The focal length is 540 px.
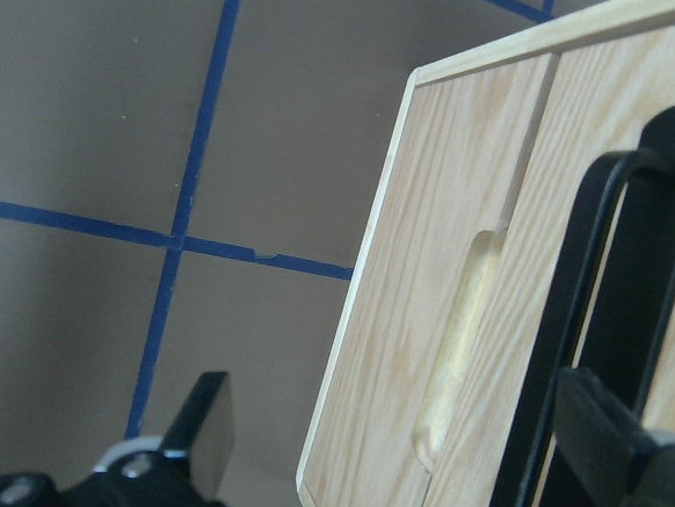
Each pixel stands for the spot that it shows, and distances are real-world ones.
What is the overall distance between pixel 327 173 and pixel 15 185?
0.20 m

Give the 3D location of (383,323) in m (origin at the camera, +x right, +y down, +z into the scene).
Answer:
(0.030, 0.045, 0.353)

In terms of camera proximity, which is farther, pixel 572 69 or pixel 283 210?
pixel 283 210

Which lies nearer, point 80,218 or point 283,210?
point 80,218

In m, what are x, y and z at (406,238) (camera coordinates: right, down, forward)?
(0.045, -0.010, 0.349)

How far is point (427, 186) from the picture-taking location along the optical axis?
0.34 meters

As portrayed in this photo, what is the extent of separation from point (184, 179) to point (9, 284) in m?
0.13

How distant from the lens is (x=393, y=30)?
392 mm

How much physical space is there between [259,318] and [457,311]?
6.56 inches

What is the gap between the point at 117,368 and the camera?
14.69 inches

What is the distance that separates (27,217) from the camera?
1.118ft

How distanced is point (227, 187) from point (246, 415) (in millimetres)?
171

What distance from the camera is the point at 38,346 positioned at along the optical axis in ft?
1.17

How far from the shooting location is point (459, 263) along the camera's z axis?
0.939 feet

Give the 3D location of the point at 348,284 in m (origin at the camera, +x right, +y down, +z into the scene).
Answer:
(0.009, 0.024, 0.418)

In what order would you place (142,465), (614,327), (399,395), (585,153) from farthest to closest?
(399,395) > (585,153) > (614,327) > (142,465)

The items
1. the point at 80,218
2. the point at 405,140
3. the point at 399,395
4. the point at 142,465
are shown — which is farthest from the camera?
the point at 405,140

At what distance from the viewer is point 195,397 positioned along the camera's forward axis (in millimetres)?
129

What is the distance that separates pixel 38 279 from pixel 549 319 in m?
0.31

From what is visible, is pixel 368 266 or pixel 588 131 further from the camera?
pixel 368 266

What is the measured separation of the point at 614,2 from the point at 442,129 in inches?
5.00

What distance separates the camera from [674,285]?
6.68 inches

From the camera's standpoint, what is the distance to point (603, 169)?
0.557ft
